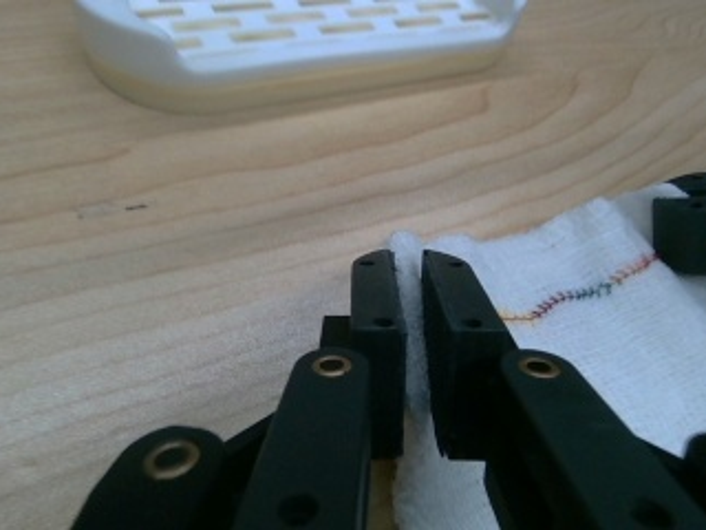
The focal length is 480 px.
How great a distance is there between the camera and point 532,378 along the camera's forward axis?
67 mm

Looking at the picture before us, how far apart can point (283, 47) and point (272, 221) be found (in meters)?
0.06

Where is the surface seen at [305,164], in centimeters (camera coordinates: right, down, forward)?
(-1.5, -3.1, 14.7)

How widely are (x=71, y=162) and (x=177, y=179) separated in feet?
0.09

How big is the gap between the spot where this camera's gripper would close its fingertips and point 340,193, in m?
0.04

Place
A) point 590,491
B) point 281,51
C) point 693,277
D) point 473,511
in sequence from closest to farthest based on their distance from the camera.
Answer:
point 590,491 → point 473,511 → point 693,277 → point 281,51

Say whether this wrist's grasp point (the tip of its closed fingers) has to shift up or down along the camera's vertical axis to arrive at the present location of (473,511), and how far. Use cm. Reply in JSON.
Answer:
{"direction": "down", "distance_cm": 3.4}

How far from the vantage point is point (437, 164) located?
0.522 feet

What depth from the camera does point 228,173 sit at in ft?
0.46

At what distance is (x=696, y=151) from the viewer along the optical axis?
0.641 ft

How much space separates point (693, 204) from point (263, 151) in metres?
0.12

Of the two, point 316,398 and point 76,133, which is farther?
point 76,133

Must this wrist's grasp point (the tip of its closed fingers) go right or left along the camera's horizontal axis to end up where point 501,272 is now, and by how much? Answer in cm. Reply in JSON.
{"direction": "right", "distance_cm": 2.7}

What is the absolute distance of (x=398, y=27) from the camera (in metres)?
0.18

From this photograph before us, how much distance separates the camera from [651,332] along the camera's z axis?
0.366 feet

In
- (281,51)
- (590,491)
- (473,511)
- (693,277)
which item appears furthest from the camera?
(281,51)

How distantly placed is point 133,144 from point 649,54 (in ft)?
0.81

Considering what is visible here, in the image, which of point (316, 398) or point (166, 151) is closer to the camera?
point (316, 398)

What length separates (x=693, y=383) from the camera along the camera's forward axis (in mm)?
102

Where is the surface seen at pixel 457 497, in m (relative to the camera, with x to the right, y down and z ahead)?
(0.018, 0.040, 0.081)

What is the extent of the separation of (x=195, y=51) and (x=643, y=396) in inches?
5.73

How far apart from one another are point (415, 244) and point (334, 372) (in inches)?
2.22

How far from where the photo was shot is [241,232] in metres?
0.13

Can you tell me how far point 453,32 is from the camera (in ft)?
0.59

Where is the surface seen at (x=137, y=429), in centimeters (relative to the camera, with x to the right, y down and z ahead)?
(-4.3, 3.3, 9.6)

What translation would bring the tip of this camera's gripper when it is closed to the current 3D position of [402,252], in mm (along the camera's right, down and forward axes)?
(0, -10, 0)
